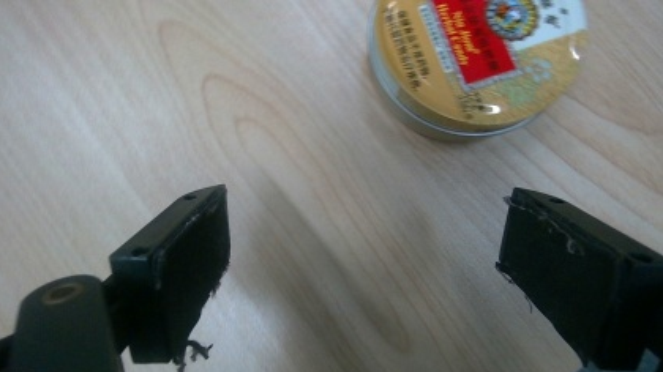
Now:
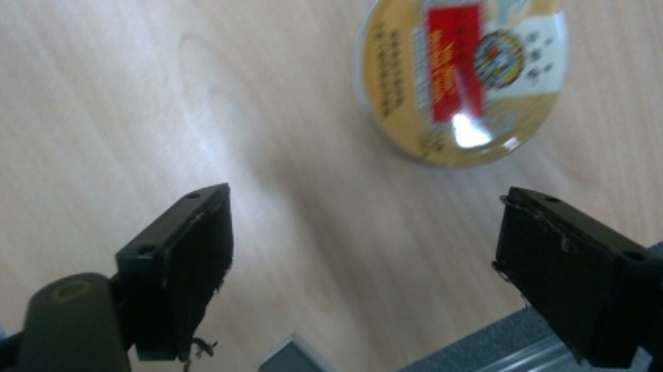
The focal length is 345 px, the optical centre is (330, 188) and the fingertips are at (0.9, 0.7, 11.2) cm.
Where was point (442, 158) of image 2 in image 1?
[489, 116]
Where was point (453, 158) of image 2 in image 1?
[500, 115]
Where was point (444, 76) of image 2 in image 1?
[463, 40]
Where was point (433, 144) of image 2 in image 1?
[474, 103]
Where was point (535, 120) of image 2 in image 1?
[574, 60]
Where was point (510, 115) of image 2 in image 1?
[544, 61]
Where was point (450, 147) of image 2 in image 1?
[493, 103]
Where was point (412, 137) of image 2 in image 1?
[450, 101]
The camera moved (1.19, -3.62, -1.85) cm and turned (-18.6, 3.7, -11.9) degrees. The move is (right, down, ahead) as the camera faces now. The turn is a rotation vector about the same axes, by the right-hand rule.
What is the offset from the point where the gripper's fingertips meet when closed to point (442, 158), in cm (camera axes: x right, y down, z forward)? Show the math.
Same point in image 1: (489, 116)
Lens distortion: small
With the camera's turn undone = (489, 116) rotated by (18.6, -3.7, 11.9) degrees = (503, 29)
Parallax in y = 29 - 158 = -129 px
Pixels from centre = 29 - 188 = -159 px
Depth = (focal length * move down - pixels from centre * move ahead) / parallax = (345 * (-3.62) - (-159) * (-1.85)) / (-129) = (-1248.9 - 294.15) / (-129) = -1543.05 / (-129) = 12.0 cm
Right of the camera = (x - centre x) * depth / focal length = (442 - 330) * 12.0 / 345 = 3.9 cm
Down from the camera = (y - centre y) * depth / focal length = (158 - 188) * 12.0 / 345 = -1.0 cm
Offset = (right, down, depth) - fingertips = (3.9, -1.0, 12.0) - (0.9, 0.7, 11.2) = (3.0, -1.7, 0.8) cm
Between the fingers? maybe
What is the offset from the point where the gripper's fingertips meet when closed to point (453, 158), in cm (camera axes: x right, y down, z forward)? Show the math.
Same point in image 1: (500, 115)
Lens distortion: small
With the camera's turn undone = (500, 115) rotated by (18.6, -3.7, 11.9) degrees = (515, 30)
Parallax in y = 30 - 158 = -128 px
Pixels from centre = 30 - 188 = -158 px
Depth = (focal length * move down - pixels from centre * move ahead) / parallax = (345 * (-3.62) - (-158) * (-1.85)) / (-128) = (-1248.9 - 292.3) / (-128) = -1541.2 / (-128) = 12.0 cm
Right of the camera = (x - centre x) * depth / focal length = (453 - 330) * 12.0 / 345 = 4.3 cm
Down from the camera = (y - centre y) * depth / focal length = (158 - 188) * 12.0 / 345 = -1.0 cm
Offset = (right, down, depth) - fingertips = (4.3, -1.0, 12.0) - (0.9, 0.7, 11.2) = (3.4, -1.7, 0.8) cm
Between the fingers? maybe
